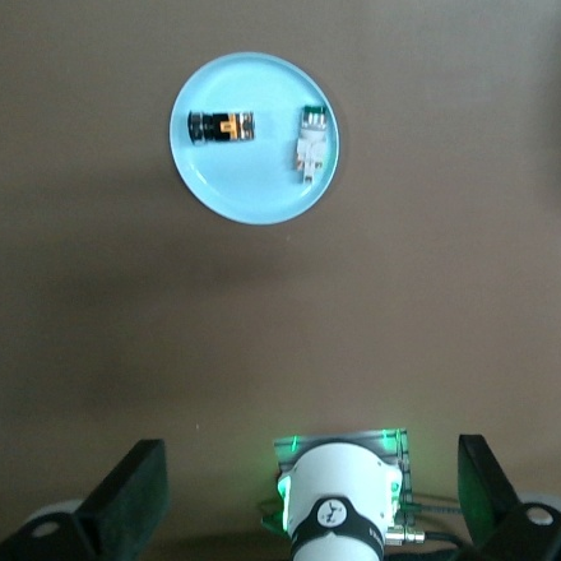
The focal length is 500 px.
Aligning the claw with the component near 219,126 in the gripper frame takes 12.6 cm to the left and 17.2 cm up.
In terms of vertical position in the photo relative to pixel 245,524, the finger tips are further up.
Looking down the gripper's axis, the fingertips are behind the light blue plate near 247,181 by 41.6 cm.
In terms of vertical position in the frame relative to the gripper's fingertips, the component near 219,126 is further up.
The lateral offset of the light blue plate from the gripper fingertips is 10.5 cm to the left.
